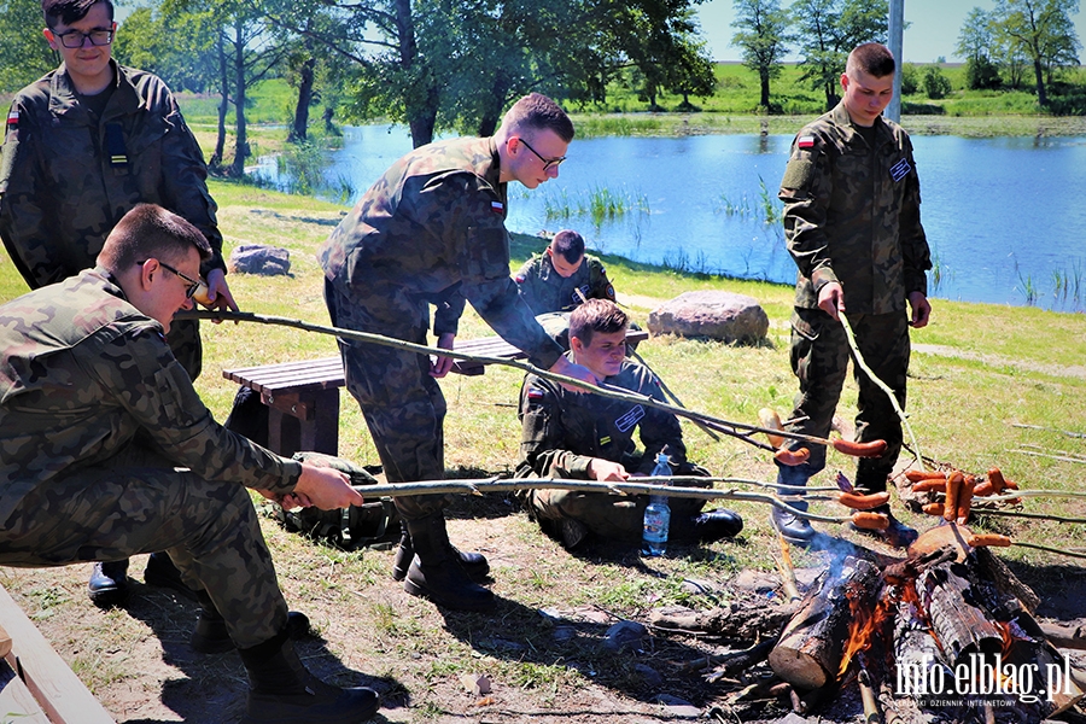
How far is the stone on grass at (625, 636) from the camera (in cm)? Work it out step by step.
Opposite edges: (604, 639), (647, 631)
Actual span ≈ 18.3 cm
Span in the image = √((647 - 604)² + (639 - 631)²) = 44 px
Focal length ≈ 940 px
Depth = focal length · actual span / span in the image = 940 · 18.3 / 44 = 391.0 cm
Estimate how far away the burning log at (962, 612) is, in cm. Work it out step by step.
Opposite edges: (936, 567), (979, 652)
Actual span ≈ 31.1 cm
Span in the image = √((979 - 936)² + (652 - 567)²) = 95 px
Depth = focal length · actual span / span in the image = 940 · 31.1 / 95 = 307.7 cm
